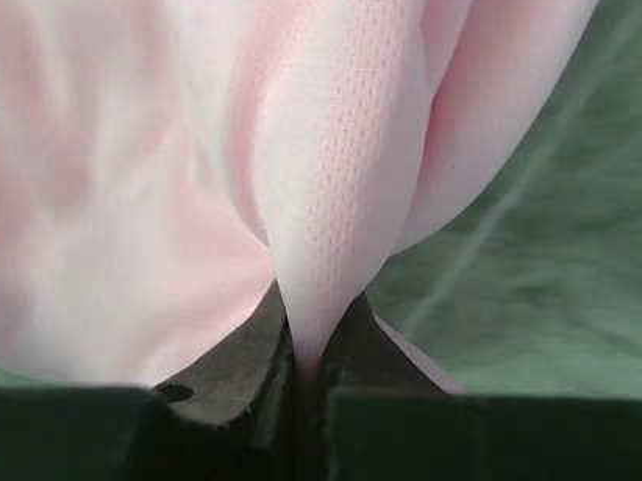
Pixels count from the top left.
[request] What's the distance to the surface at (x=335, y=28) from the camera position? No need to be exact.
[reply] 106 millimeters.
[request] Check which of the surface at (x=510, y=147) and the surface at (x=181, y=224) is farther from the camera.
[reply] The surface at (x=181, y=224).
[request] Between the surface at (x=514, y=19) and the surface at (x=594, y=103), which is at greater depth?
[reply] The surface at (x=594, y=103).
